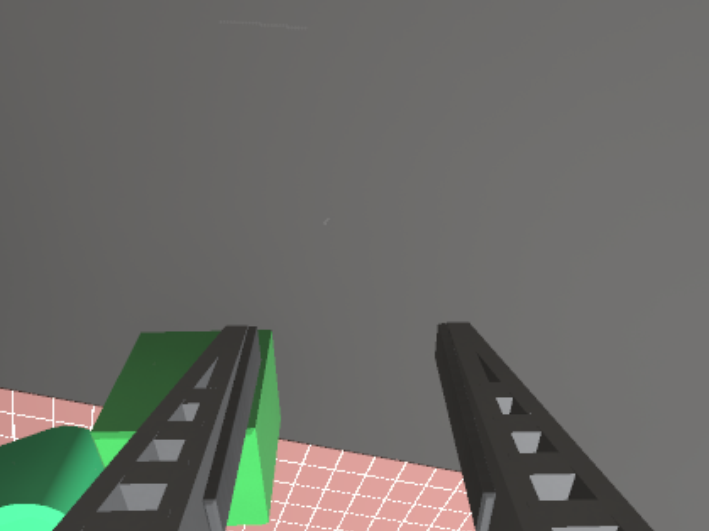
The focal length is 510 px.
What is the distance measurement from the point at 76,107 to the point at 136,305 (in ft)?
0.192

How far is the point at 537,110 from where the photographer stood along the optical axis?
0.124m

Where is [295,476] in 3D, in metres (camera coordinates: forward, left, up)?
(0.196, 0.023, -0.080)

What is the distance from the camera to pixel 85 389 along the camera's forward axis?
0.554 feet

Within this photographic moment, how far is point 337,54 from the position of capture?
0.378 feet

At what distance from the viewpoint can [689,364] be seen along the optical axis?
17.2cm

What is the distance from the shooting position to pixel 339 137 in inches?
4.95

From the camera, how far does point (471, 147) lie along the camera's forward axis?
12.8 centimetres

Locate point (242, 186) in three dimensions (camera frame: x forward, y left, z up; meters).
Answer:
(0.132, 0.029, 0.021)

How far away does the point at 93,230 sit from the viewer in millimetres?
138

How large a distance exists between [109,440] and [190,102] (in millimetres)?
83

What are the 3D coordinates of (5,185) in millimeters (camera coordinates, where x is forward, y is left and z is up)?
(130, 89, 21)

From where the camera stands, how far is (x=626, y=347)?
167mm

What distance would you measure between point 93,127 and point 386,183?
73mm

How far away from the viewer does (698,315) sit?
6.32 inches
